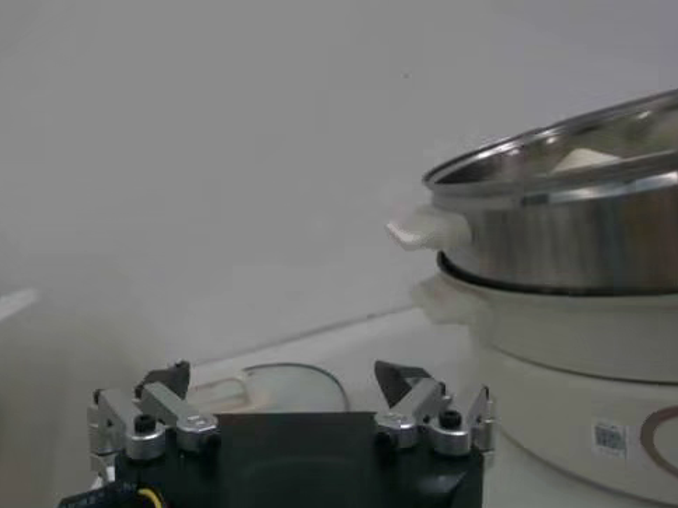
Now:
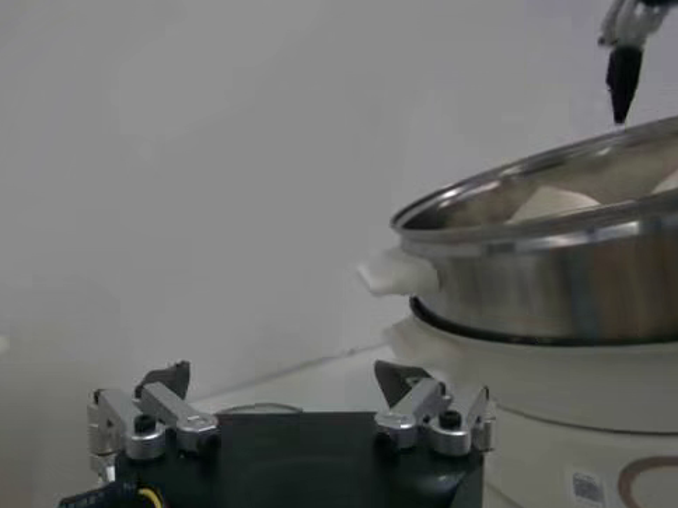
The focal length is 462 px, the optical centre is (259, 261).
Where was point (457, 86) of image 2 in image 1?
[491, 48]
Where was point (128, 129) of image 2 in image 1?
[155, 88]
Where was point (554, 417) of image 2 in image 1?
[579, 369]
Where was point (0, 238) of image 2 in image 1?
[28, 196]
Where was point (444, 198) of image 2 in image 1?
[475, 159]
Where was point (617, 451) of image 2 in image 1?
[642, 401]
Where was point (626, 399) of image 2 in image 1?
[656, 350]
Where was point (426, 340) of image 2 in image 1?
[454, 295]
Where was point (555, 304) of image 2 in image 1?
[589, 255]
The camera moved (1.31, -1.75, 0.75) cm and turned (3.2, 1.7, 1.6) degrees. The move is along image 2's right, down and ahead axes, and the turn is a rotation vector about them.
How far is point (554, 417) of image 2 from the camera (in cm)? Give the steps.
Same point in image 1: (579, 369)
Lens distortion: small
With the camera's turn undone = (579, 369) rotated by (-3.2, -1.7, -1.6) degrees = (567, 385)
Shift in y = 385 - 417 = -32 px
Pixels from centre = 385 - 261 = 124 px
Depth = (focal length · move down - pixels from centre · move ahead) / shift = (462 · (-1.75) - 124 · 0.75) / (-32) = (-808.5 - 93) / (-32) = -901.5 / (-32) = 28.2 cm
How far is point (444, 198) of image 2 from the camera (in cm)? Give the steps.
Same point in image 1: (475, 159)
Lens distortion: small
With the camera's turn undone = (475, 159) rotated by (-3.2, -1.7, -1.6) degrees = (454, 181)
Shift in y = 181 - 198 = -17 px
Pixels from centre = 181 - 261 = -80 px
Depth = (focal length · move down - pixels from centre · move ahead) / shift = (462 · (-1.75) - (-80) · 0.75) / (-17) = (-808.5 - (-60)) / (-17) = -748.5 / (-17) = 44.0 cm
